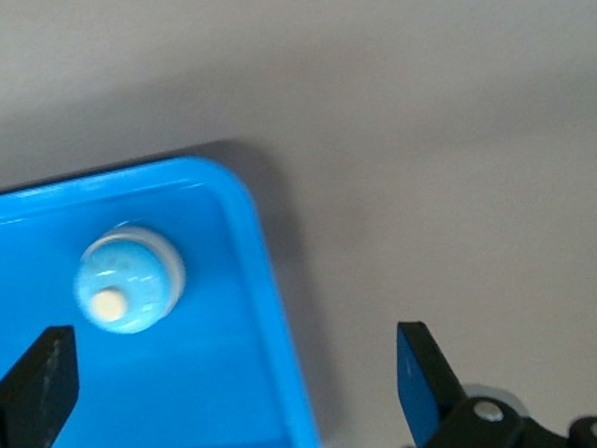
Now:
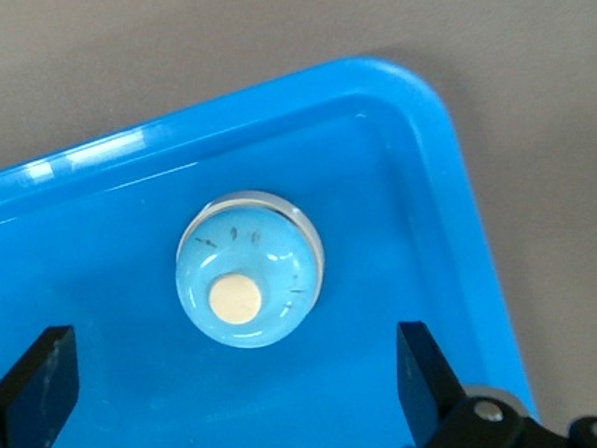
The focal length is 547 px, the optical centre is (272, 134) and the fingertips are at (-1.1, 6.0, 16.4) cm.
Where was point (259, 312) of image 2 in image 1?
[125, 314]
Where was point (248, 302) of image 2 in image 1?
[118, 307]
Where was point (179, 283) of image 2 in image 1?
[75, 290]
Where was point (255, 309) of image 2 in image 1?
[122, 312]
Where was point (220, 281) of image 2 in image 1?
[100, 293]
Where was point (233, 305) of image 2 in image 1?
[107, 308]
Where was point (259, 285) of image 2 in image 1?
[126, 297]
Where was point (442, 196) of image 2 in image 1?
[247, 252]
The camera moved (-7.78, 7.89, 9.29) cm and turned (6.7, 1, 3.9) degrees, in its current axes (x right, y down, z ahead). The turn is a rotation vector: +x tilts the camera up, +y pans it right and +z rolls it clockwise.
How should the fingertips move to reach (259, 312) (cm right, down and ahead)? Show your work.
Same point in image 1: (125, 314)
Lens distortion: small
Without the rotation = (125, 314) rotated by (-6.7, -1, -3.9) degrees = (123, 400)
Disparity in x = 123 - 259 = -136 px
Pixels from centre = 123 - 272 = -149 px
Depth = (focal length · move right - pixels from centre · move ahead) / disparity = (547 · (-7.78) - (-149) · 9.29) / (-136) = (-4255.66 - (-1384.21)) / (-136) = -2871.45 / (-136) = 21.1 cm
Right of the camera = (x - centre x) · depth / focal length = (259 - 272) · 21.1 / 547 = -0.5 cm
Down from the camera = (y - centre y) · depth / focal length = (312 - 134) · 21.1 / 547 = 6.9 cm
Offset = (right, down, depth) - fingertips = (-0.5, 6.9, 21.1) - (-1.1, 6.0, 16.4) = (0.6, 0.9, 4.7) cm
Between the fingers? no
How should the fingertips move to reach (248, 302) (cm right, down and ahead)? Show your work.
Same point in image 1: (118, 307)
Lens distortion: small
Without the rotation = (118, 307) rotated by (-6.7, -1, -3.9) degrees = (115, 393)
Disparity in x = 115 - 248 = -133 px
Pixels from centre = 115 - 272 = -157 px
Depth = (focal length · move right - pixels from centre · move ahead) / disparity = (547 · (-7.78) - (-157) · 9.29) / (-133) = (-4255.66 - (-1458.53)) / (-133) = -2797.13 / (-133) = 21.0 cm
Right of the camera = (x - centre x) · depth / focal length = (248 - 272) · 21.0 / 547 = -0.9 cm
Down from the camera = (y - centre y) · depth / focal length = (302 - 134) · 21.0 / 547 = 6.4 cm
Offset = (right, down, depth) - fingertips = (-0.9, 6.4, 21.0) - (-1.1, 6.0, 16.4) = (0.2, 0.4, 4.6) cm
Between the fingers? no
